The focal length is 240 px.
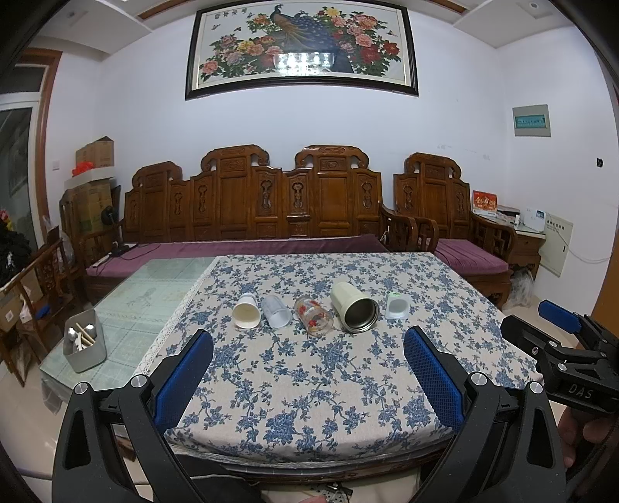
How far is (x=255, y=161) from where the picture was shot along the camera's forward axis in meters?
1.58

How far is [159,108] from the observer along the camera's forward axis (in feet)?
4.50

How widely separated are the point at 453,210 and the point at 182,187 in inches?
83.75

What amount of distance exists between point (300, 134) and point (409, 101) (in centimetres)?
91.0

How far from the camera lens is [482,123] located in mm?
1413

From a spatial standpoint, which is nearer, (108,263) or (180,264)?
(180,264)

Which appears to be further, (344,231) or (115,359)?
(344,231)

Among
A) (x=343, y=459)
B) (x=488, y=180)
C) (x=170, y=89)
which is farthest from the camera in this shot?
(x=488, y=180)

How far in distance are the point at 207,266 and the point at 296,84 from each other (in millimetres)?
1436

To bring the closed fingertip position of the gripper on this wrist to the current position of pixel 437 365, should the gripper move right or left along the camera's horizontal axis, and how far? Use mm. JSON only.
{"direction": "right", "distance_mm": 51}

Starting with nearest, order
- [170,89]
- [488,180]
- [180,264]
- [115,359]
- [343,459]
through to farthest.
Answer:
1. [343,459]
2. [115,359]
3. [180,264]
4. [170,89]
5. [488,180]

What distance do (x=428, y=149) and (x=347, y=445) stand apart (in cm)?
192.0

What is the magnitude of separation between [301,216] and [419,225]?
2.610 ft

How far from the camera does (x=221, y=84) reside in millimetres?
1338

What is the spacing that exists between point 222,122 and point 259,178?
559 mm

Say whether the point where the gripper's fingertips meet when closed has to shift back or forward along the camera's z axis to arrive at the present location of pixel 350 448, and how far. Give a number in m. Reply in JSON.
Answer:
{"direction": "forward", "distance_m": 0.155}

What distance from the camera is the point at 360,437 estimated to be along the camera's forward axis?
29.0 centimetres

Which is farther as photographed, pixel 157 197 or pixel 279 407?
pixel 157 197

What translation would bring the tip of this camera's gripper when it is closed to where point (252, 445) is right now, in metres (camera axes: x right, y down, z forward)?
(-0.088, 0.247, 0.149)

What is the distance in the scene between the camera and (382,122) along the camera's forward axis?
1.48 m

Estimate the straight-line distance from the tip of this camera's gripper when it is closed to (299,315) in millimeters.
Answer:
438

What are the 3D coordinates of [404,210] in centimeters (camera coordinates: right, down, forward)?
(70.2, -39.1, 163.5)

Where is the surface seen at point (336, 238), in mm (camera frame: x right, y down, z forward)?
(182, -167, 1581)

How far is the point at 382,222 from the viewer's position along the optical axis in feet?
5.24

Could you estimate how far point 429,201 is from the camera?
1.61 m

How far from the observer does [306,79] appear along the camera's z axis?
135.8 centimetres

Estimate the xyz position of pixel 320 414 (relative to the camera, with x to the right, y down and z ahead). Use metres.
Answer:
(0.019, 0.251, 0.337)
